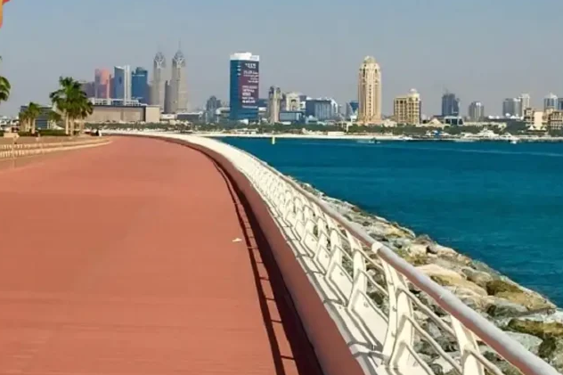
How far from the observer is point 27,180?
31160 mm

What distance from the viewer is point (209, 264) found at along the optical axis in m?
12.8

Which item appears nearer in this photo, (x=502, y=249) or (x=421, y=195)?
(x=502, y=249)

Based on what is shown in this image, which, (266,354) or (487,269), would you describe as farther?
(487,269)

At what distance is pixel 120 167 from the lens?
4138cm

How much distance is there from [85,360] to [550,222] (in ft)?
129

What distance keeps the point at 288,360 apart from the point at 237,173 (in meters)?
22.9

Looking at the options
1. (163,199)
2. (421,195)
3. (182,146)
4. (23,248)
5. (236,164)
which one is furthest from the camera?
(182,146)

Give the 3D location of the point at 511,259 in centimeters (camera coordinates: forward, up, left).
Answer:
(3072, -214, -682)

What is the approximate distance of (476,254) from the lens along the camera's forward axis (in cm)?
3163

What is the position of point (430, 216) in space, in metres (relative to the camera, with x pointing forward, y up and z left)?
(45.19, -1.28, -6.51)

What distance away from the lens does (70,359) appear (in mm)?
7283

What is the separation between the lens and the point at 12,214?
62.6 feet

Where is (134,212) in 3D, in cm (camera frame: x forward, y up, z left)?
(2020, -49, 286)

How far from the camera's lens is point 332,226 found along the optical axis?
9.07 metres

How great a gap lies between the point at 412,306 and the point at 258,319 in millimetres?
3809

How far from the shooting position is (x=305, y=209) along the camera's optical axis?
1216 cm

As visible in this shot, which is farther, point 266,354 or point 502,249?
point 502,249

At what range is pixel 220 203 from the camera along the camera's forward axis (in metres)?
23.2

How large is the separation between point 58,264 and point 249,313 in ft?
12.1

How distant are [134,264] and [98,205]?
9.58 m

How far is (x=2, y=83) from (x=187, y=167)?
3966 cm

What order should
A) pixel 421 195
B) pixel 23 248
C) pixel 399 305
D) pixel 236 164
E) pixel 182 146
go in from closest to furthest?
1. pixel 399 305
2. pixel 23 248
3. pixel 236 164
4. pixel 421 195
5. pixel 182 146
